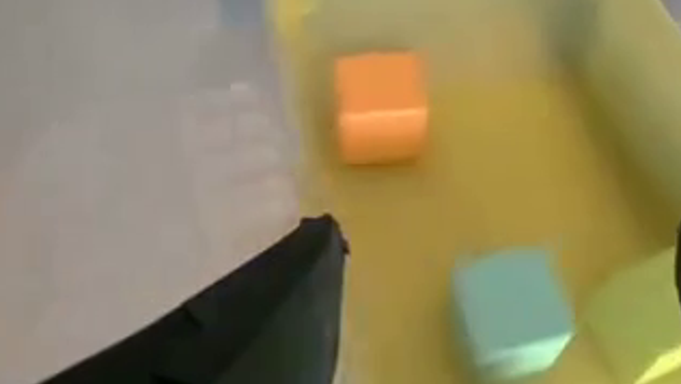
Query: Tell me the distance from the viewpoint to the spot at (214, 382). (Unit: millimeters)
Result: It's roughly 64 millimeters from the lens.
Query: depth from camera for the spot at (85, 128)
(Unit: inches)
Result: I'd say 11.1 inches.
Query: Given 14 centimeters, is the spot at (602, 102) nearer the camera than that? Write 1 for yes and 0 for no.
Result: 0
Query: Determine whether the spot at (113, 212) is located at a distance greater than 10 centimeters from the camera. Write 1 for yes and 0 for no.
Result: 1
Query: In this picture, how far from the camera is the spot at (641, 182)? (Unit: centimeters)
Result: 24.3 centimeters.
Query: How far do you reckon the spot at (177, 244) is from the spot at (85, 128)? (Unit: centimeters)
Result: About 6.6 centimeters.
